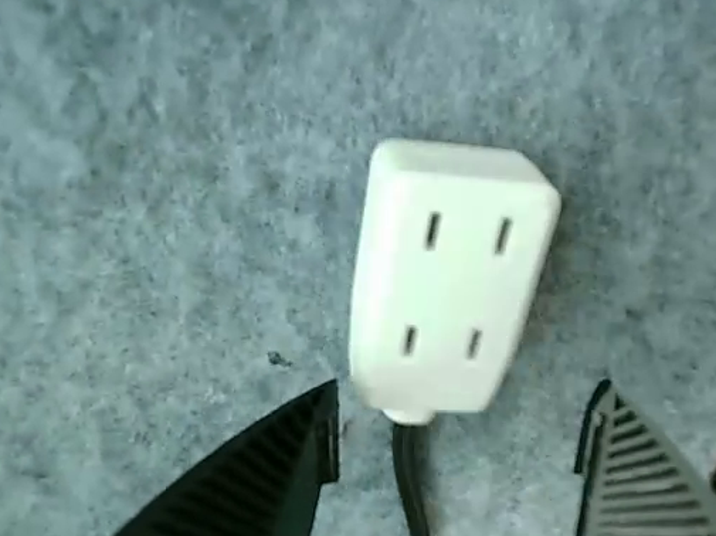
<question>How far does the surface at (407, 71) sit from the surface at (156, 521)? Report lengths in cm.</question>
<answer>8.2cm</answer>
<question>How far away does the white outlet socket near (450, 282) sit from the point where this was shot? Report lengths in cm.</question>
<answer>11.2cm</answer>
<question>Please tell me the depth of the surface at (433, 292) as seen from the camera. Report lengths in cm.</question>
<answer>11.2cm</answer>
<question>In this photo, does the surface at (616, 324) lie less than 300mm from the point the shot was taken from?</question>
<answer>Yep</answer>
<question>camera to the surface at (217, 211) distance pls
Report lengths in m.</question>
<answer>0.122m</answer>
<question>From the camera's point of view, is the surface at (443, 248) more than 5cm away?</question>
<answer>Yep</answer>
